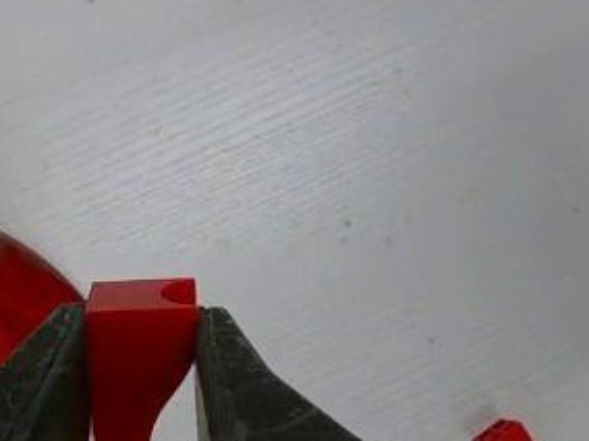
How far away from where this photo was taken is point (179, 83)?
32.6 centimetres

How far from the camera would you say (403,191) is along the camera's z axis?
1.134ft

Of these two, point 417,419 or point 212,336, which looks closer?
point 212,336

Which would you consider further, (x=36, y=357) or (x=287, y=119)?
(x=287, y=119)

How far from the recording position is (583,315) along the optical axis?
1.181 feet

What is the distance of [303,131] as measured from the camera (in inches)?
13.29

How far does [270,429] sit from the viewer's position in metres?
0.087

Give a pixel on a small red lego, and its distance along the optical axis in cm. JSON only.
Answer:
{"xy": [135, 365], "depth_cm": 13.6}

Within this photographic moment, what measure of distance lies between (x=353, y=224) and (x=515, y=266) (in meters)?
0.072

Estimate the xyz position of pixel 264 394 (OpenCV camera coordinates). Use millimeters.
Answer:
(-4, 21, 99)

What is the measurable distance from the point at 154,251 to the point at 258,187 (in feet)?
0.162

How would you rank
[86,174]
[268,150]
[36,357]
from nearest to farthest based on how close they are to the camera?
1. [36,357]
2. [86,174]
3. [268,150]

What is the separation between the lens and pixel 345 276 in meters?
0.335

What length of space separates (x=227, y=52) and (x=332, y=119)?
51 millimetres

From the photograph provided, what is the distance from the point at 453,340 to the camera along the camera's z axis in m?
0.343

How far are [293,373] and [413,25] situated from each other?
6.12 inches

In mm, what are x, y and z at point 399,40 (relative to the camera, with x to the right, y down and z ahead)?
(43, -76, 354)

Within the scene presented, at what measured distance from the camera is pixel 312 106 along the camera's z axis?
1.115ft
